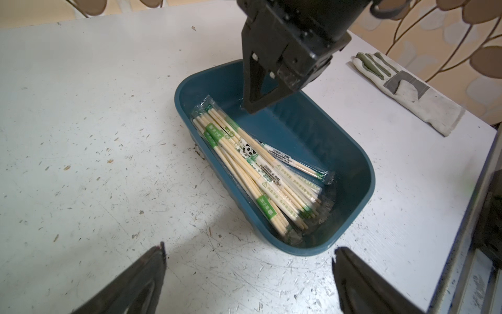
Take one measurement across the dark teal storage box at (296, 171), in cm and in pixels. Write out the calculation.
Actual size ≈ 26.7 cm
Endpoints: (222, 64), (340, 235)
Size in the image = √((340 - 222)² + (235 - 64)²) = 208 px
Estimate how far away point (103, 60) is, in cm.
31.5
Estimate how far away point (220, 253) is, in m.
0.196
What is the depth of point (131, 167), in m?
0.227
